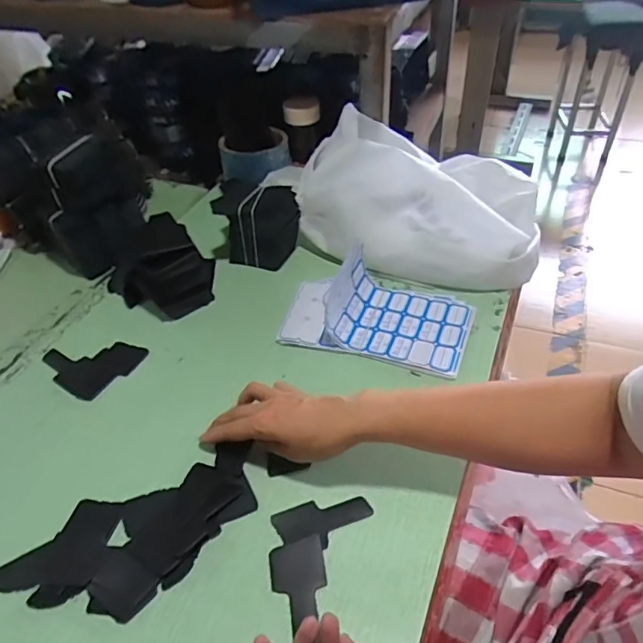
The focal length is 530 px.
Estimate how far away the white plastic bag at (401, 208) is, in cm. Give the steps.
Endpoints: (266, 178), (531, 277)
True span: about 40.0 cm
Apparent span = sqrt((531 - 266)^2 + (277 - 178)^2) = 283 px
Distance = focal length * true span / apparent span = 530 * 40.0 / 283 = 74.9 cm
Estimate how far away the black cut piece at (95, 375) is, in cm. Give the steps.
Endpoints: (43, 362), (148, 350)
True span: about 12.3 cm
Apparent span = sqrt((148 - 43)^2 + (362 - 350)^2) = 106 px
Distance = focal length * true span / apparent span = 530 * 12.3 / 106 = 61.5 cm
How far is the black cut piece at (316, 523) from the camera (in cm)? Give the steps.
Endpoints: (271, 522), (373, 512)
True span: about 9.2 cm
Apparent span = sqrt((373 - 271)^2 + (522 - 512)^2) = 102 px
Distance = focal length * true span / apparent span = 530 * 9.2 / 102 = 47.8 cm
